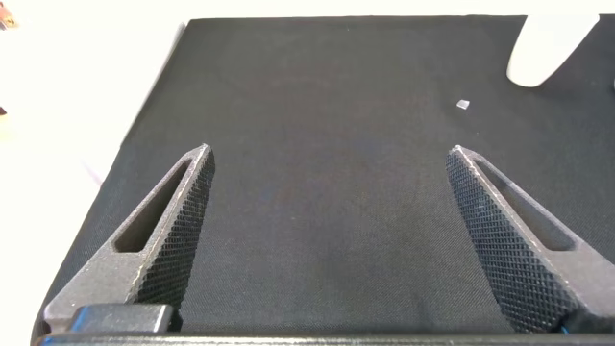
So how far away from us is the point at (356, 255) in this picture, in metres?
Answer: 0.328 metres
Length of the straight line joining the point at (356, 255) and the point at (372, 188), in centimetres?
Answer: 8.7 centimetres
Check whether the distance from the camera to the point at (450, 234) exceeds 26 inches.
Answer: no
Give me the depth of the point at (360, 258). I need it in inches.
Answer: 12.8 inches
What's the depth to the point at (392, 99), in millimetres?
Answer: 473 millimetres
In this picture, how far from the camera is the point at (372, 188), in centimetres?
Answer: 37.6 centimetres
